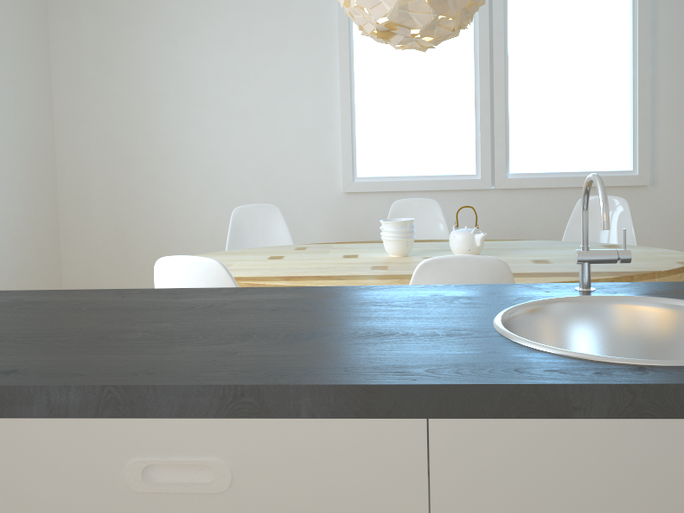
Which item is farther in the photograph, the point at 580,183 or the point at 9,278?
the point at 580,183

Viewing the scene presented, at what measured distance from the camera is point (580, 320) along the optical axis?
4.35 ft

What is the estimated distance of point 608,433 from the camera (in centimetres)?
90

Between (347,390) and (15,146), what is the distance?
13.4ft

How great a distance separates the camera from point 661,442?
35.3 inches

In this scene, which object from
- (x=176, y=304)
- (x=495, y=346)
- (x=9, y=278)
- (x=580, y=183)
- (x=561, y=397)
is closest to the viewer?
(x=561, y=397)

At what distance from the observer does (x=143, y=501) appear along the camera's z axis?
37.4 inches

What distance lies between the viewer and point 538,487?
0.91 meters

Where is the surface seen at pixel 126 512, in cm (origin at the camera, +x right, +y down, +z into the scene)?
(-26, 31, 95)

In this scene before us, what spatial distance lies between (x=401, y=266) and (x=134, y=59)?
8.85 ft

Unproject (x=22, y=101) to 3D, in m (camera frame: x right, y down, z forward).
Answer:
(-1.91, -0.93, 4.50)

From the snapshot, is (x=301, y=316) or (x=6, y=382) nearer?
(x=6, y=382)

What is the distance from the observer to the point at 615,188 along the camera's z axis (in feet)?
15.6

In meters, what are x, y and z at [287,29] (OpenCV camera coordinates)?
(-0.34, -1.43, 4.73)

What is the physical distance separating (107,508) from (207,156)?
13.4 ft

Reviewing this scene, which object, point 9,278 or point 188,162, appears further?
point 188,162

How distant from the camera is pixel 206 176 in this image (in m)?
4.91

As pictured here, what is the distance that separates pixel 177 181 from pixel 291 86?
0.96m

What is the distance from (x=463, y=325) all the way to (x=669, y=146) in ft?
13.3

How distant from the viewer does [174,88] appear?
4835mm

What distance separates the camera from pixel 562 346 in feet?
4.32

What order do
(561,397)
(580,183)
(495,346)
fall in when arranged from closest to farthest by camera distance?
(561,397) < (495,346) < (580,183)

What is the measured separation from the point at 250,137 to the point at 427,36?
212cm
